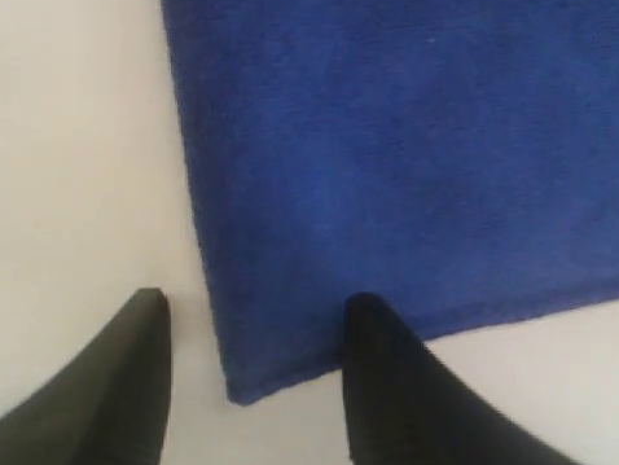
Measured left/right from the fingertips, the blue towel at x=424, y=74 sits 34 millimeters to the right.
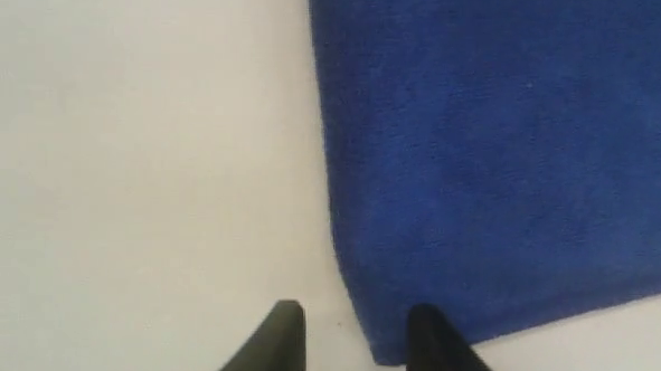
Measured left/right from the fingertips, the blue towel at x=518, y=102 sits 42 millimeters to the right.
